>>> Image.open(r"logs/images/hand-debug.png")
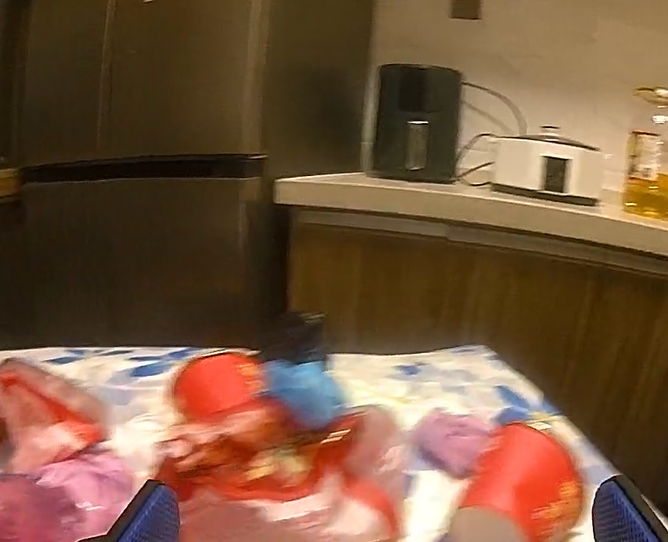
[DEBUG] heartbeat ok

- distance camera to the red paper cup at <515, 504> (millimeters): 224
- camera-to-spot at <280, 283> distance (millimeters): 1068
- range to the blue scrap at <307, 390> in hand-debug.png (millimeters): 252
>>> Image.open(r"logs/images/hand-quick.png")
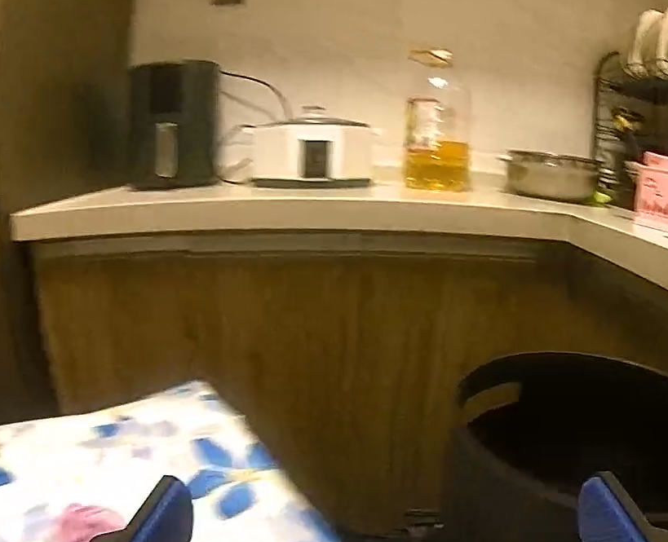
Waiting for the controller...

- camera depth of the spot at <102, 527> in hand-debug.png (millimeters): 233
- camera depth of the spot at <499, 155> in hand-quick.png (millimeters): 1330
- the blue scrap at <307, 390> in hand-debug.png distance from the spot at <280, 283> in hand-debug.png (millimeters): 823
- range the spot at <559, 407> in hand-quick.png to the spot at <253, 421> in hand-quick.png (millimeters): 625
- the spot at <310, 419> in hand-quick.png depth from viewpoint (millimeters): 894
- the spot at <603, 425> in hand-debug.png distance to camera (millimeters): 884
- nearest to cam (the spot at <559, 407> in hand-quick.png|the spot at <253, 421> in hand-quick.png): spot at <559, 407> in hand-quick.png
